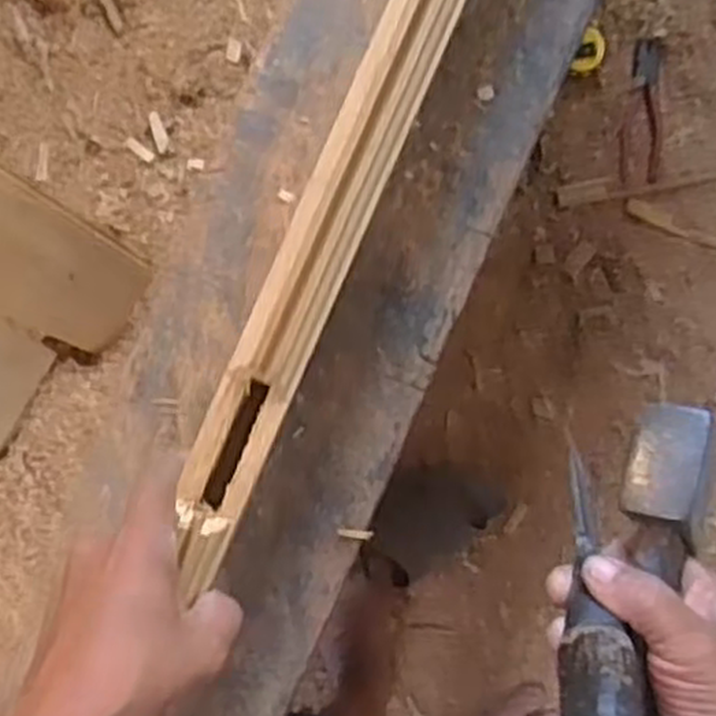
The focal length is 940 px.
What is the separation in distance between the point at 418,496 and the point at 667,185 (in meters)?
0.51

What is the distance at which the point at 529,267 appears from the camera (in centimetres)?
120.8

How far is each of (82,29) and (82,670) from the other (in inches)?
30.17

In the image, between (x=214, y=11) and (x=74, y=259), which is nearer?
(x=74, y=259)

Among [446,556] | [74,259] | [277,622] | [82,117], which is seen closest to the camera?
[277,622]

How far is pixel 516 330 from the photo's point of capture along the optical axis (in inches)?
47.66

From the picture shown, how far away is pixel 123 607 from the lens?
1.404ft

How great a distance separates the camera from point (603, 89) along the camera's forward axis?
3.889 ft

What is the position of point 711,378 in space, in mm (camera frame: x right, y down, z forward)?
(446, 27, 1192)

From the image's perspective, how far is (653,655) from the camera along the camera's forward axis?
42.4 centimetres

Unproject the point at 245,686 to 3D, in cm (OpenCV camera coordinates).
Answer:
(-6.9, 20.3, 56.9)

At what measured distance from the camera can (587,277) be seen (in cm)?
120.3

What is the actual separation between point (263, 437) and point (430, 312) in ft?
0.50

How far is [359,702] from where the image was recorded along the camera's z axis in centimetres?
102.2

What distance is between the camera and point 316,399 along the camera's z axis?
1.906 feet

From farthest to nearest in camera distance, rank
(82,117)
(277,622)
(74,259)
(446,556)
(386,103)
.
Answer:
(446,556), (82,117), (74,259), (277,622), (386,103)

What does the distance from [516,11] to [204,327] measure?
0.897 feet

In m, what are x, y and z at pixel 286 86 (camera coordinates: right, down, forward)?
(-0.044, -0.166, 0.589)

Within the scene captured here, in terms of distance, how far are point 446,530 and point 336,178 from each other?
0.80 metres

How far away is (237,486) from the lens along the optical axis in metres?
0.49

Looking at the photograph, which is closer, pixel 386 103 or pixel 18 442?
pixel 386 103

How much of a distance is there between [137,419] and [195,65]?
527mm

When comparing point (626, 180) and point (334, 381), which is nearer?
point (334, 381)
